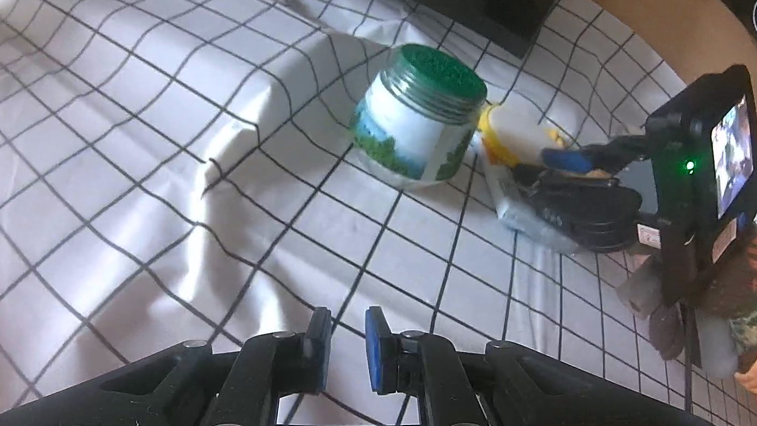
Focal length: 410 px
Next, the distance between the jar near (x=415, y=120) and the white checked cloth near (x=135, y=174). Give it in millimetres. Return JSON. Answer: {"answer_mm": 167}
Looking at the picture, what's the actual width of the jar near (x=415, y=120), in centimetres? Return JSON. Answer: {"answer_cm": 7.3}
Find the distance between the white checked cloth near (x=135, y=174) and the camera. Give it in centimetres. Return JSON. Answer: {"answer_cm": 21.1}
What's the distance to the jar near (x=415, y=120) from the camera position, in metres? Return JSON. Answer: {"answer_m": 0.239}
